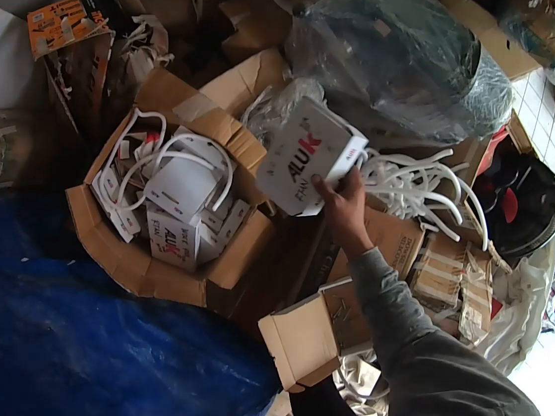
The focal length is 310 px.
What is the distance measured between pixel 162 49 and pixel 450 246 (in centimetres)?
96.1

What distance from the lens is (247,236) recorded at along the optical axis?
745 mm

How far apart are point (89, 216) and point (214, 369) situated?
47.5 centimetres

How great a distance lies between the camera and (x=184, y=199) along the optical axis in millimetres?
648

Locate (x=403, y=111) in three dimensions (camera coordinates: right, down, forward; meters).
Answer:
(0.262, -0.197, 0.570)

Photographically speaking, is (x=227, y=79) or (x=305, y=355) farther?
(x=227, y=79)

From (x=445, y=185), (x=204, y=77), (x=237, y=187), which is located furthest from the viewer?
(x=204, y=77)

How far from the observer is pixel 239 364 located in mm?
762

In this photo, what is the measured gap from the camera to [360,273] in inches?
18.34

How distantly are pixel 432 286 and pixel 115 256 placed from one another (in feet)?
2.368

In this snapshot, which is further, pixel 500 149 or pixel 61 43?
pixel 500 149

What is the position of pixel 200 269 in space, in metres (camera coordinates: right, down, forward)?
(-0.211, 0.170, 0.807)

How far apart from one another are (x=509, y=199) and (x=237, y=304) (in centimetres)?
100.5

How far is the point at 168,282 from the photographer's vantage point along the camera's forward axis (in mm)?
654

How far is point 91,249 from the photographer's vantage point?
54.7cm

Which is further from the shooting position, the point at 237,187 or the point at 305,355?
the point at 237,187

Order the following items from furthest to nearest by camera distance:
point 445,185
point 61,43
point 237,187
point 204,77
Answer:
point 204,77, point 237,187, point 445,185, point 61,43

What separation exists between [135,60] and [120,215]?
1.319ft

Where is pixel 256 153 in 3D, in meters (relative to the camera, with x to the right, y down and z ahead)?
(-0.048, -0.126, 0.690)

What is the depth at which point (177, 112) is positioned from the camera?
645 millimetres

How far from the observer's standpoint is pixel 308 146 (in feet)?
1.707

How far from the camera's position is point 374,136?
1.110 meters

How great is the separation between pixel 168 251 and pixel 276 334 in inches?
14.01
